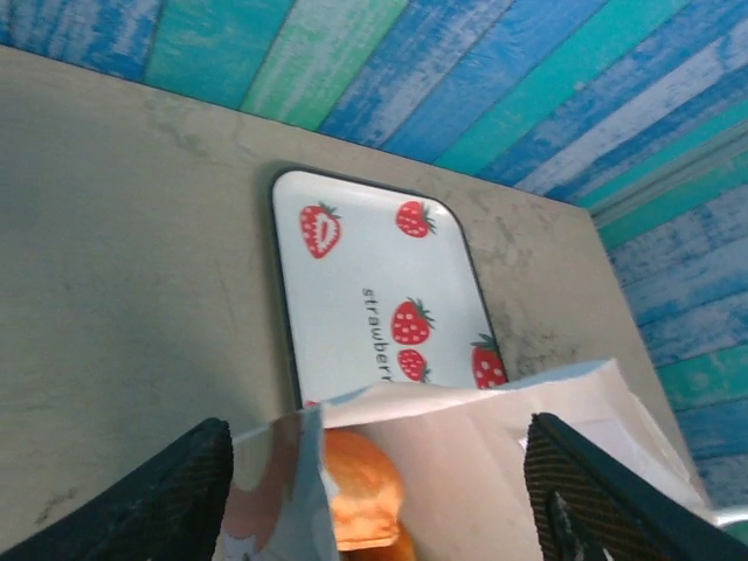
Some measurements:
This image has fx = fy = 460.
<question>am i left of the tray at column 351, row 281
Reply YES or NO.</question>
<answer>NO</answer>
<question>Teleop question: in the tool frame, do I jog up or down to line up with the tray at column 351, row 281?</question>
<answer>down</answer>
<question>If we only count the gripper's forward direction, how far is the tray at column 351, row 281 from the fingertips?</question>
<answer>33.3 cm</answer>
